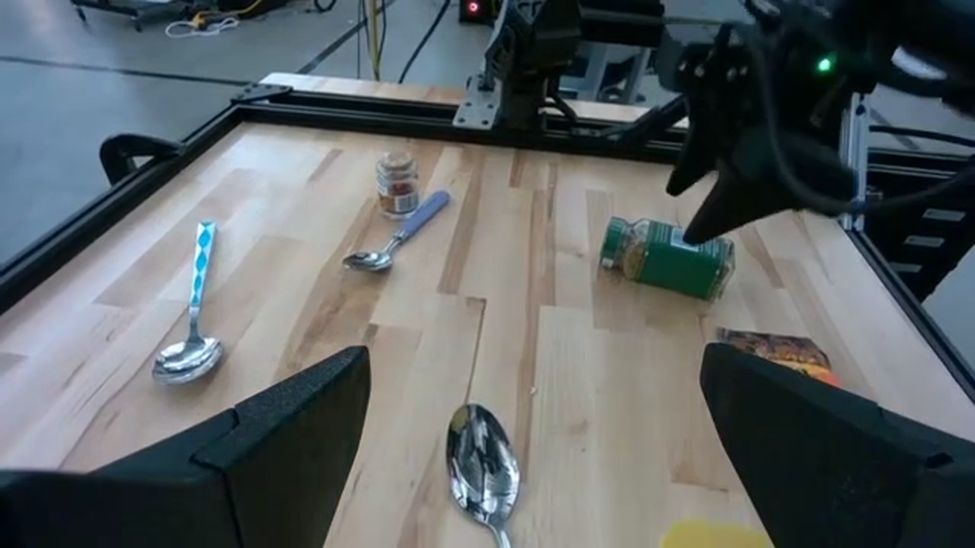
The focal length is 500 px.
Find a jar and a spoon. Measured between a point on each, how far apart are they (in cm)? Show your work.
Jar: at (398, 180), depth ≈ 47.2 cm
Spoon: at (482, 465), depth ≈ 27.8 cm
Difference in the image plane ≈ 21.6 cm
Depth difference = 47.2 - 27.8 = 19.4 cm
Straight-line distance = √(difference in the image plane² + depth difference²) = √(21.6² + 19.4²) = 29.0 cm
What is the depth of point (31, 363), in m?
0.339
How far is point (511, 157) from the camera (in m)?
0.604
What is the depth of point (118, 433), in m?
0.303
